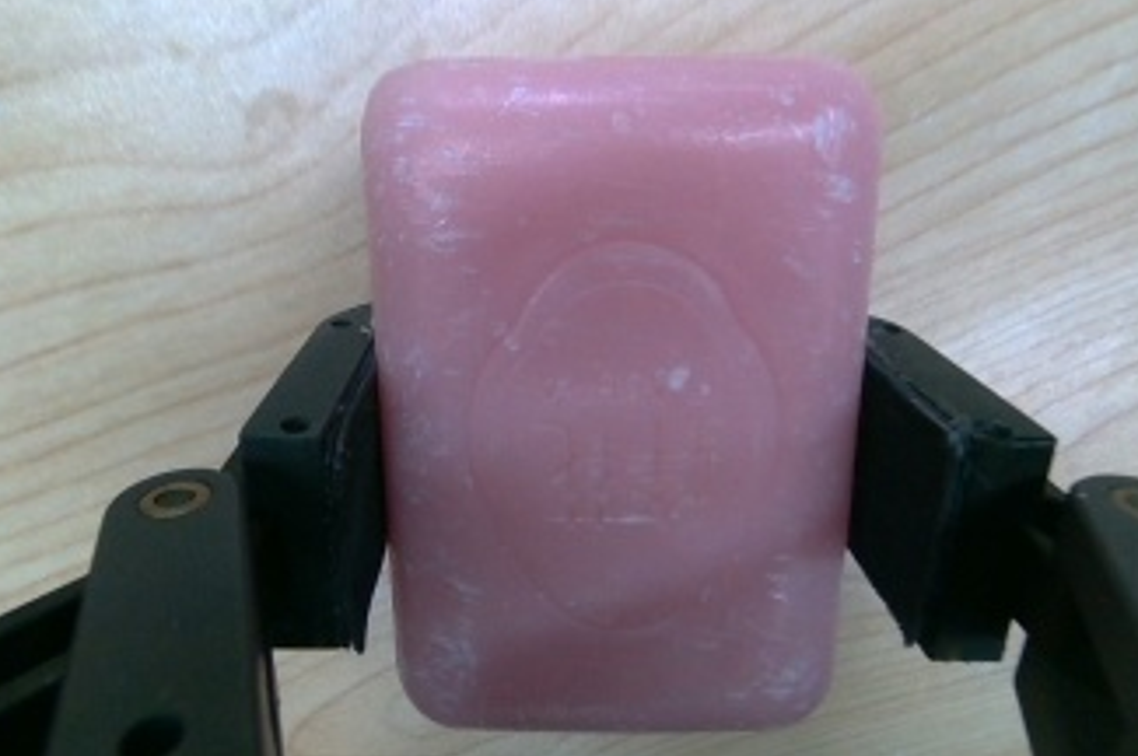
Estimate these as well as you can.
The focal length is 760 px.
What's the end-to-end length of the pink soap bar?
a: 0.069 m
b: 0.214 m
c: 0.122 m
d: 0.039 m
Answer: a
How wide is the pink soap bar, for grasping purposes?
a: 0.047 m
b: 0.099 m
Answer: a
